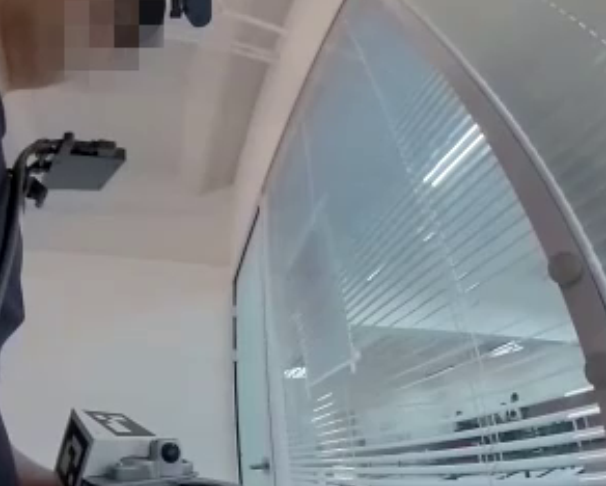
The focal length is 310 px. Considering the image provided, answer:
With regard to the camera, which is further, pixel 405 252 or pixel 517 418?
pixel 405 252

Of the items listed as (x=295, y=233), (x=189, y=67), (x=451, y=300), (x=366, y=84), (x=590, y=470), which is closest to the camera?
(x=590, y=470)

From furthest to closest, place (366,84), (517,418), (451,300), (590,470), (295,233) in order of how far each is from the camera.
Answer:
(295,233)
(366,84)
(451,300)
(517,418)
(590,470)

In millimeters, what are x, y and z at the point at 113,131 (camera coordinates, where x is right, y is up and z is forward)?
(-1478, 931, 2389)

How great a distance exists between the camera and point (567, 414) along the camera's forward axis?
0.698 feet

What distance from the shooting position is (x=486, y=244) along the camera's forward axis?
0.38 meters

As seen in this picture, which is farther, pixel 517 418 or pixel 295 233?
pixel 295 233

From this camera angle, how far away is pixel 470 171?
438 millimetres

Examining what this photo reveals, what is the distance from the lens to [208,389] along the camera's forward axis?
1784 mm

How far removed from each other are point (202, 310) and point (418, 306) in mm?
1881

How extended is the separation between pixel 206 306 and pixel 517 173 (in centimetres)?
210.1

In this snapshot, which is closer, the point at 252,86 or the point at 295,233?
the point at 295,233

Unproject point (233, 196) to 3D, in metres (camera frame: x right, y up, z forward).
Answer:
(-0.583, 0.402, 2.739)

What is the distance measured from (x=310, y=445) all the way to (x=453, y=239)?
68.5cm

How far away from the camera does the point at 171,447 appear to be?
0.23m

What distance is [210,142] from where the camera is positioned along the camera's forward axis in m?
2.62

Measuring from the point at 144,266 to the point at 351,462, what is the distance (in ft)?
6.83

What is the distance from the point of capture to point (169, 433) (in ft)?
5.09

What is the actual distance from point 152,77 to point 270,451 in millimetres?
2474

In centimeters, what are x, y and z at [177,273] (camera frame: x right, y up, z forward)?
(-90.8, -18.9, 224.3)

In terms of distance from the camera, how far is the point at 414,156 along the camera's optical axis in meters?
0.57

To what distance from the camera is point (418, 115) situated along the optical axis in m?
0.57

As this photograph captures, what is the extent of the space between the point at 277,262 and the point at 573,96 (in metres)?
1.09
